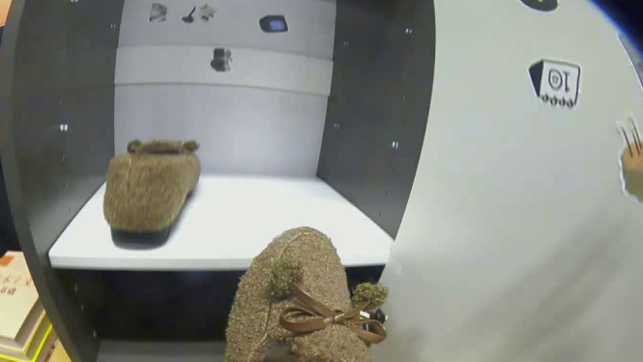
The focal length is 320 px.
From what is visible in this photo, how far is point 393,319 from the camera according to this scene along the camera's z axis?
0.29m

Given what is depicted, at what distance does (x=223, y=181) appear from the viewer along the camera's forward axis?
44.9 centimetres

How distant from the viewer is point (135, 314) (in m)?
0.33

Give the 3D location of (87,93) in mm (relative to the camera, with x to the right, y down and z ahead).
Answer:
(-248, -131, 276)

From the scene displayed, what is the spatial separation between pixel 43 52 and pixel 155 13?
28.2 centimetres

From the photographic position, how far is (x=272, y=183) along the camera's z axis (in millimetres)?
479

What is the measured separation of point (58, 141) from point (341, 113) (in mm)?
375

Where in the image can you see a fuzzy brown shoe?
[302, 314]

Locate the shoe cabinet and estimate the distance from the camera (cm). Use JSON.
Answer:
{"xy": [56, 121], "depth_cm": 20.6}

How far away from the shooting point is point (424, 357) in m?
0.24

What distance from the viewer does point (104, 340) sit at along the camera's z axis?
27.2 cm

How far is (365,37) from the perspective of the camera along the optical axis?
39.9 centimetres

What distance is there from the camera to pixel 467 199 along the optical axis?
228mm

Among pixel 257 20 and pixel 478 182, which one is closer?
pixel 478 182

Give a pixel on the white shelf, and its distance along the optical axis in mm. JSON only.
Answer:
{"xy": [268, 227], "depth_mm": 315}

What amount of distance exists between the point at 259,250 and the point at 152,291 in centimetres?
25.2

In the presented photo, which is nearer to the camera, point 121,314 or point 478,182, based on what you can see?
point 478,182

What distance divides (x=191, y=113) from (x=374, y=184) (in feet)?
0.95

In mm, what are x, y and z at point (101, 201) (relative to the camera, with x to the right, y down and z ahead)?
(-247, 18, 298)
